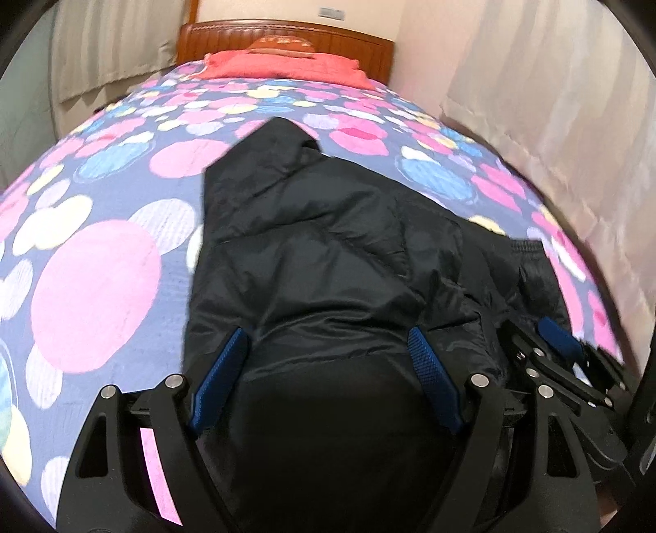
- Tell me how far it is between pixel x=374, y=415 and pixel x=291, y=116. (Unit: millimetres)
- Between pixel x=374, y=415 and pixel x=291, y=116, the distance is 570 mm.
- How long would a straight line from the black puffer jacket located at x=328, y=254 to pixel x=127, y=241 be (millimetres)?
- Measured point to point, the black puffer jacket located at x=328, y=254 and pixel x=127, y=241 are 214 mm apart.
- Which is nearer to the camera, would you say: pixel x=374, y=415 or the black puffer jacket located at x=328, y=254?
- Weighing pixel x=374, y=415 against the black puffer jacket located at x=328, y=254 for camera distance, the nearer is pixel x=374, y=415.
